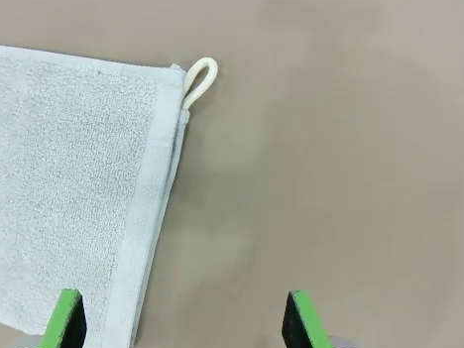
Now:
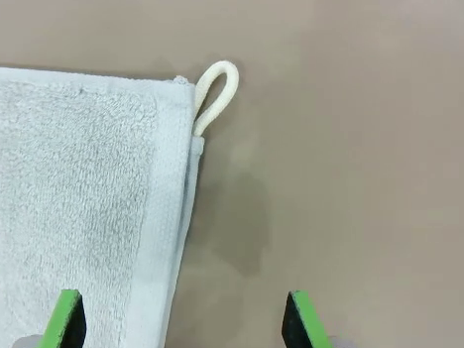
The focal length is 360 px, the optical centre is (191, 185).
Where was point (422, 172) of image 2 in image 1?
[357, 148]
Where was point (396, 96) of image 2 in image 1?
[335, 90]
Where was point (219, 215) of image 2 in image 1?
[197, 170]
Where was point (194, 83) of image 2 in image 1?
[185, 71]
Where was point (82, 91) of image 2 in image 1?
[100, 73]
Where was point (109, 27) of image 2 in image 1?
[125, 26]
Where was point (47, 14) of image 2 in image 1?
[78, 12]
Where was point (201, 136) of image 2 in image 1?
[188, 110]
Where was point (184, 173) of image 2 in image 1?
[173, 136]
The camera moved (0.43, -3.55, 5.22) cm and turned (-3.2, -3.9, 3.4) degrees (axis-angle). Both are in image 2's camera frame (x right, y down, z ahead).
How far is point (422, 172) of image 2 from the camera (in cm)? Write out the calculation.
In image 1: (357, 148)
Lens distortion: too large to triangulate
Depth by eye ~ 15.4 cm
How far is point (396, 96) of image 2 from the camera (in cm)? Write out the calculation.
In image 1: (335, 90)
Lens distortion: too large to triangulate
Depth by eye ~ 14.8 cm
